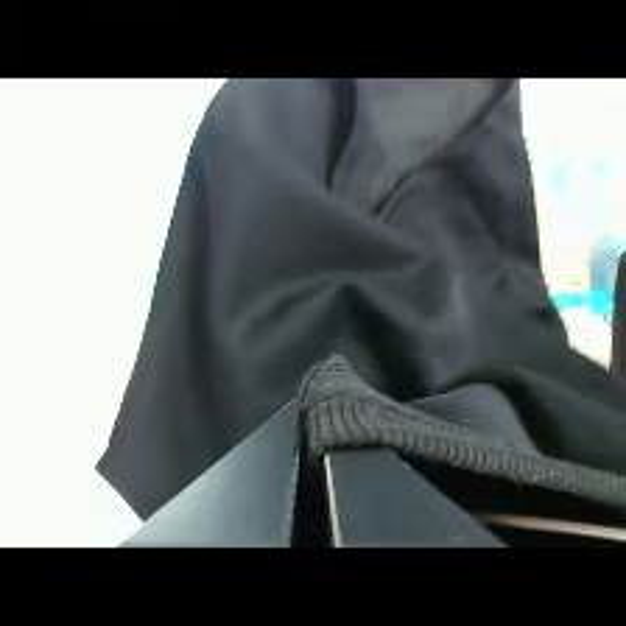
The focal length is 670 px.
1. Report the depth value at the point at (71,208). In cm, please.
37.9
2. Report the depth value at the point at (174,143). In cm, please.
40.2
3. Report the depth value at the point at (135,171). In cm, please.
39.4
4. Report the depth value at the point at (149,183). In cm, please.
39.7
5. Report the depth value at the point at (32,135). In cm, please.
36.7
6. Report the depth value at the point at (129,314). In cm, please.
39.4
